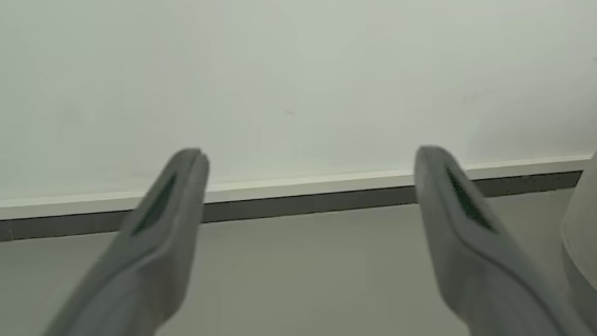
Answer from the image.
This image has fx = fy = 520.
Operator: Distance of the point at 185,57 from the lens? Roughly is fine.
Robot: Approx. 0.63 m.
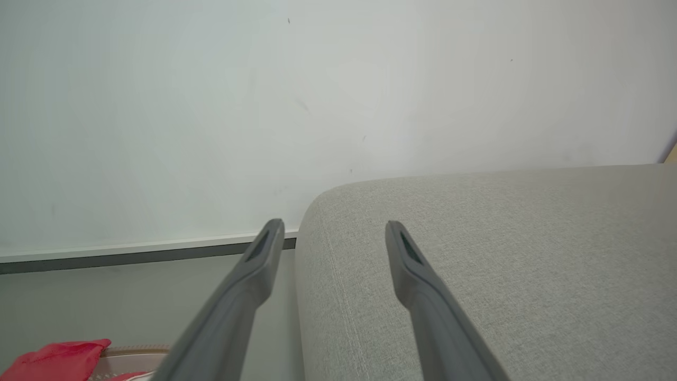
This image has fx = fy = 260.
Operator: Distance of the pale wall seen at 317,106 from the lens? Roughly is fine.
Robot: Approx. 0.60 m.
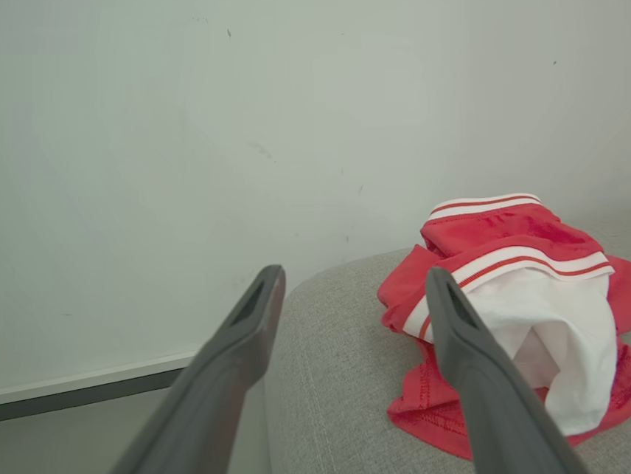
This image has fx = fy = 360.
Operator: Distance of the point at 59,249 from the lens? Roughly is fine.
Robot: Approx. 0.58 m.
